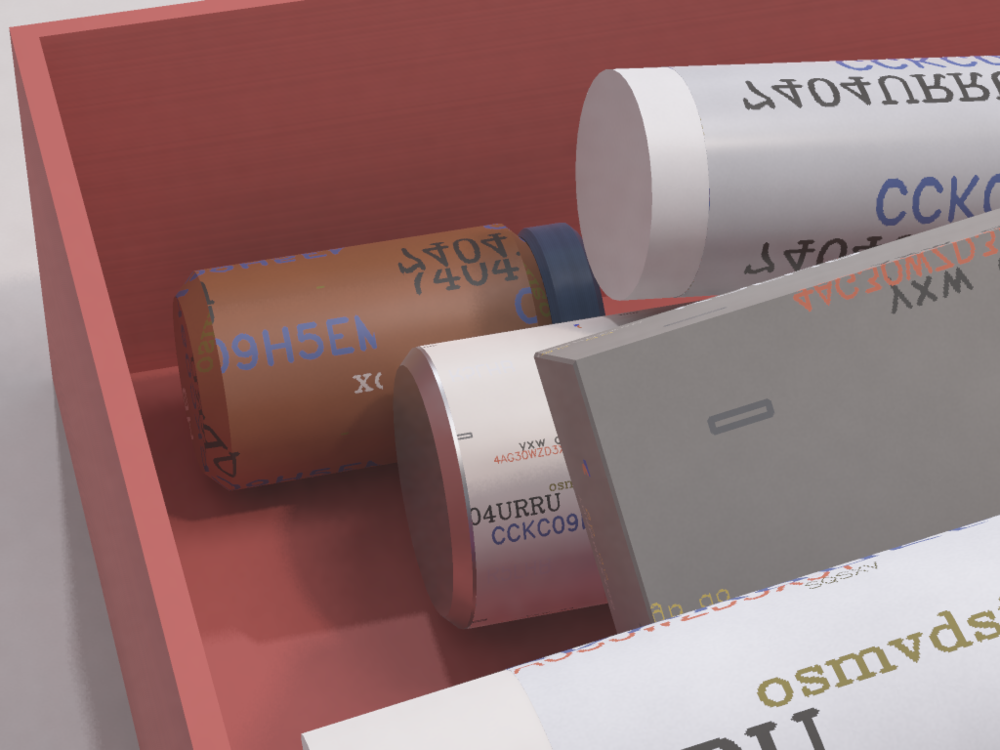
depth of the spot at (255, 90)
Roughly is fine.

0.82 meters

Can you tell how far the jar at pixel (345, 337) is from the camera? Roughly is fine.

0.80 meters

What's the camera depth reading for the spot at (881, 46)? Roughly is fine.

0.87 meters

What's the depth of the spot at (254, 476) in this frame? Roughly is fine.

0.81 meters

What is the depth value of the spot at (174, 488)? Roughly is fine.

0.83 meters

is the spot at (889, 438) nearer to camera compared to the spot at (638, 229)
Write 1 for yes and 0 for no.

1

